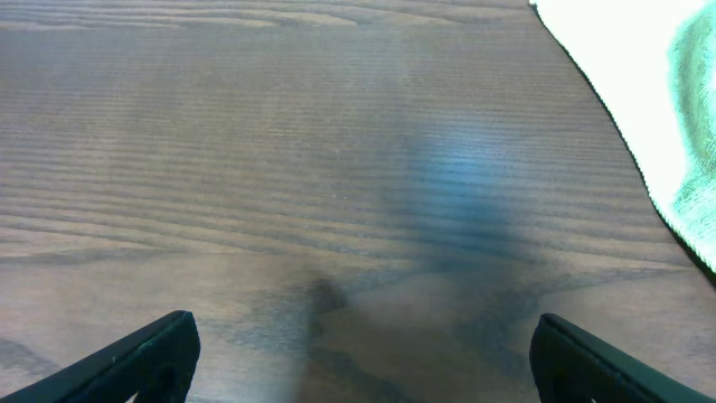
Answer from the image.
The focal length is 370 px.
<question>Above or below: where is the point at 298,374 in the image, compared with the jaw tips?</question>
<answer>below</answer>
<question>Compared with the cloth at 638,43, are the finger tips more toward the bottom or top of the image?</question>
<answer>bottom</answer>
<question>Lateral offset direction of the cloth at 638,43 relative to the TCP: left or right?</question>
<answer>right</answer>
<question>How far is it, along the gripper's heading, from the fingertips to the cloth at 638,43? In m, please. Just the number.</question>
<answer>0.190</answer>
